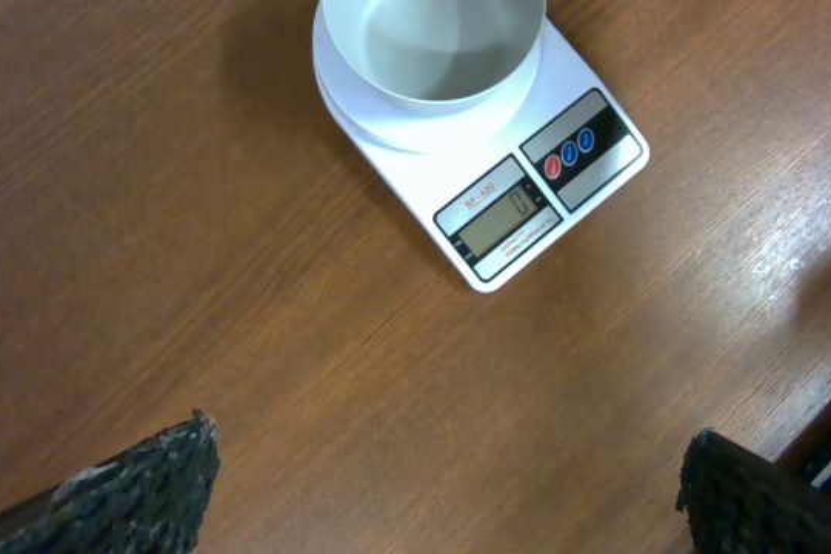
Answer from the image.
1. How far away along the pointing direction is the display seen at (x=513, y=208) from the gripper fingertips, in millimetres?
About 240 mm.
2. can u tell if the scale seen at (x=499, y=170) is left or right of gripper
Right.
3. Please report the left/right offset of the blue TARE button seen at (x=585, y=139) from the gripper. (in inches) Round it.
Right by 3 in.
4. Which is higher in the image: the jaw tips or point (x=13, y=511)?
The jaw tips.
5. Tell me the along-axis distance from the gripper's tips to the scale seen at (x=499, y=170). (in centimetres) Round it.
About 25 cm.
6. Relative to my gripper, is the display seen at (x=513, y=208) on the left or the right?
Right.
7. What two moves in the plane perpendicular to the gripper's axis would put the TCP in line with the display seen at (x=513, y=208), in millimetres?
Right by 36 mm and down by 30 mm.
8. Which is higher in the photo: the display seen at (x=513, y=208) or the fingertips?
The display seen at (x=513, y=208).
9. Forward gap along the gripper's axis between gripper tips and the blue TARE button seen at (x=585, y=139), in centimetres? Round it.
About 27 cm.
